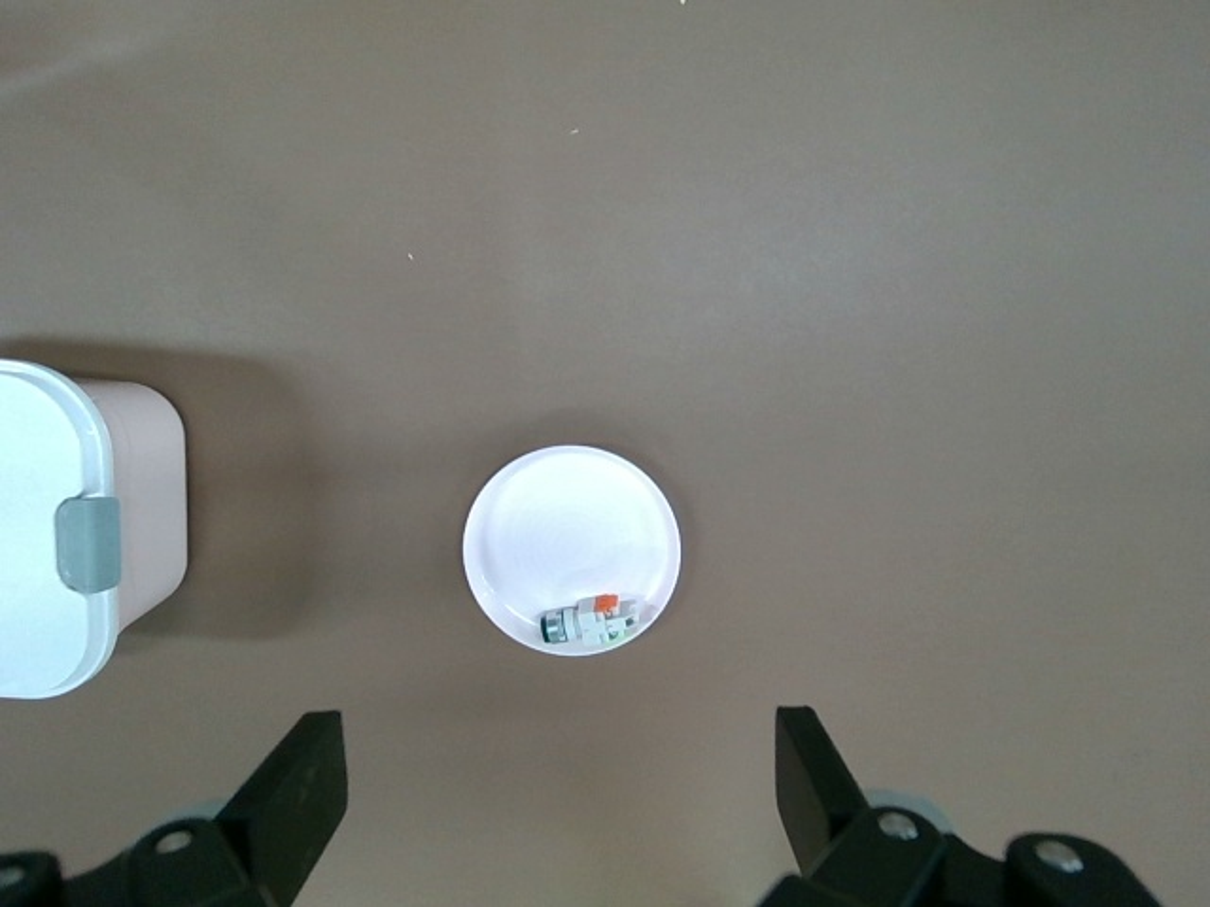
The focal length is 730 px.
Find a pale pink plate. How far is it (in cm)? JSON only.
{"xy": [568, 511], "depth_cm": 62.9}
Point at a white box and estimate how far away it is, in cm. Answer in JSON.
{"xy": [48, 565], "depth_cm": 48.9}
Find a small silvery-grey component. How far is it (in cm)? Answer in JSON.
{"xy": [590, 620], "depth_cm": 61.4}
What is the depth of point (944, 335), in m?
0.60
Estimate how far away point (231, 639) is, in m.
0.66
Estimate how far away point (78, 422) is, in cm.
48.0
